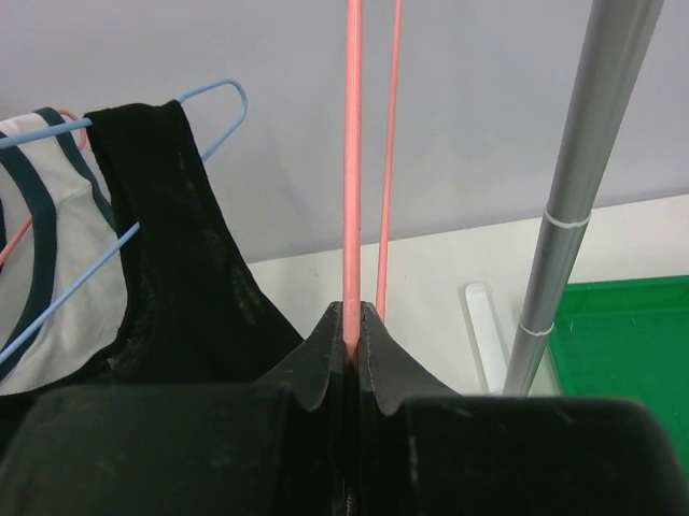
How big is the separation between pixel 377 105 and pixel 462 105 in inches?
4.20

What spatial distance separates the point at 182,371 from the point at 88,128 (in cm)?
17.3

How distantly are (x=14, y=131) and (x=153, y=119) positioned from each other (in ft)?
0.402

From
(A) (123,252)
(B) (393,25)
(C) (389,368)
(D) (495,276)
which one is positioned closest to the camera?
(C) (389,368)

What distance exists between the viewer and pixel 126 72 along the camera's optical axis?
458mm

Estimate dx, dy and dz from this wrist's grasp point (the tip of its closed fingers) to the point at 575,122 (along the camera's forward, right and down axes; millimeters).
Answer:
(16, 88, -73)

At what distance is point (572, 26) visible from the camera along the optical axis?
1.485 feet

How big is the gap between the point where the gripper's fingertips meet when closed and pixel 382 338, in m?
0.043

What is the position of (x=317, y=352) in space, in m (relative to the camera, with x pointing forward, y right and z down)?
(0.097, -0.008, 0.022)

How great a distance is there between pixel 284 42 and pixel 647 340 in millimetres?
567

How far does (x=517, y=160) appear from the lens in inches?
23.43

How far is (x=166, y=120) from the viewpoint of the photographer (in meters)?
0.268

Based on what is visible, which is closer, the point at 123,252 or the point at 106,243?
the point at 123,252

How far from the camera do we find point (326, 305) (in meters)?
0.640

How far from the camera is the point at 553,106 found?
530mm

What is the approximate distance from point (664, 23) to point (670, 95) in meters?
0.106

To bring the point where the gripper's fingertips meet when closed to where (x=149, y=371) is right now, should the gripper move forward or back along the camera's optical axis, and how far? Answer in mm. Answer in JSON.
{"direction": "forward", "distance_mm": 135}

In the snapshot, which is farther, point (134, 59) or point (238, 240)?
point (238, 240)

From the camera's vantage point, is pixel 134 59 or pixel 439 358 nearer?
pixel 134 59

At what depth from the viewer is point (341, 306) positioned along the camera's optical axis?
5.39 inches

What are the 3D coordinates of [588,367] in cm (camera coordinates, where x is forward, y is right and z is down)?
(52.2, 29.9, 13.6)

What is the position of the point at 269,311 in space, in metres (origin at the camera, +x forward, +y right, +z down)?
(0.375, -0.071, 0.047)

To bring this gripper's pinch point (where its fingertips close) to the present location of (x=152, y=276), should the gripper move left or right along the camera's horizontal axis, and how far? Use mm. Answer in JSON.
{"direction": "left", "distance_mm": 134}

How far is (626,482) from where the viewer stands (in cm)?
2.9

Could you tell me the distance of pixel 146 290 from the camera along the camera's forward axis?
285 millimetres

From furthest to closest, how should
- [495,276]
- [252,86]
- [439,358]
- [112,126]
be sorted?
[495,276] → [439,358] → [252,86] → [112,126]

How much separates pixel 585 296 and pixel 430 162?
0.268m
